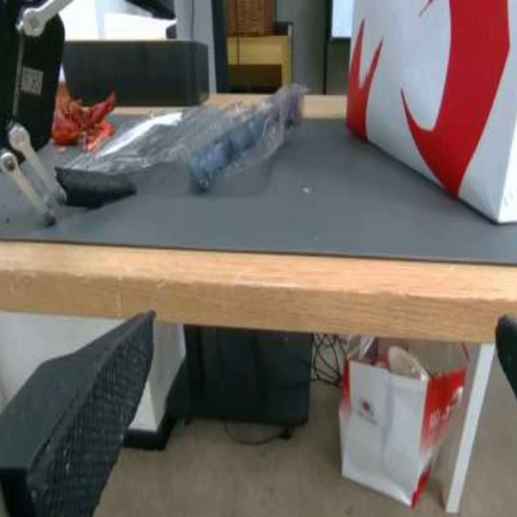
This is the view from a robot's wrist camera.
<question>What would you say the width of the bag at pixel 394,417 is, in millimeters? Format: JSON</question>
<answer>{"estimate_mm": 266}</answer>
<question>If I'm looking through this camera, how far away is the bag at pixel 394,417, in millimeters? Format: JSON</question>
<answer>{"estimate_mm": 1030}</answer>
